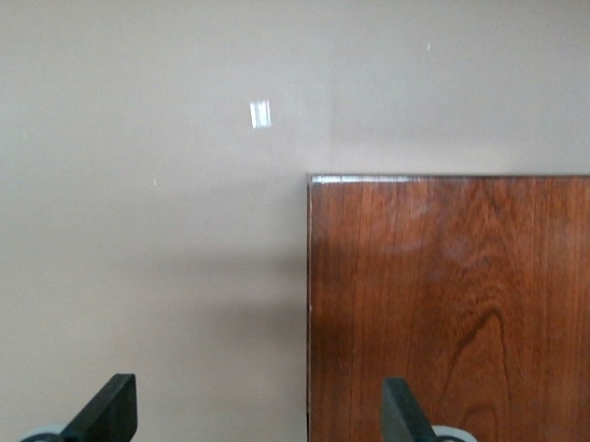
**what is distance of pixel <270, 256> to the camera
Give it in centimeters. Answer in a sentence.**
Looking through the camera, pixel <270, 256> is about 56 cm away.

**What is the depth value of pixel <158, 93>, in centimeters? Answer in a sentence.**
Relative to the camera, pixel <158, 93> sits at a depth of 53 cm.

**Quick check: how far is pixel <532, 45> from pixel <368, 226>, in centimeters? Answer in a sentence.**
As the crow flies, pixel <532, 45> to pixel <368, 226> is 37 cm.

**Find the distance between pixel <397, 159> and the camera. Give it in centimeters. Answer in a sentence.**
The camera depth at pixel <397, 159> is 54 cm.

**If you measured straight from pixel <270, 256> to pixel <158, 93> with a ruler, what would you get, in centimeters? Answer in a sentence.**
The distance from pixel <270, 256> to pixel <158, 93> is 26 cm.

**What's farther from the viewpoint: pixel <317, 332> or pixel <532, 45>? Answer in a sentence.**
Of pixel <317, 332> and pixel <532, 45>, the camera is farther from pixel <532, 45>.

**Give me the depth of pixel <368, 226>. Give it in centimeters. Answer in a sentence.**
In camera coordinates, pixel <368, 226> has a depth of 35 cm.

